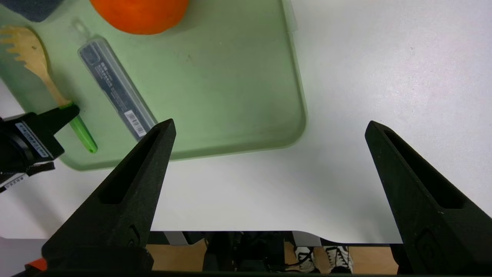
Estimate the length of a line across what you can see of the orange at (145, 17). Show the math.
Real size ~ 6.1 cm
Edges: (102, 17), (182, 17)
Apparent size = 182 - 102 = 80 px
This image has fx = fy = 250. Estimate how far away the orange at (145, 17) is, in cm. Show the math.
Depth = focal length * real size / apparent size = 250 * 6.1 / 80 = 19.1 cm
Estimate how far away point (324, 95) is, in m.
0.246
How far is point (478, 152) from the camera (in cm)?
23.4
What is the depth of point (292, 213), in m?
0.332
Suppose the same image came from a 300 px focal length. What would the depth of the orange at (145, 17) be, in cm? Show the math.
Depth = focal length * real size / apparent size = 300 * 6.1 / 80 = 22.9 cm
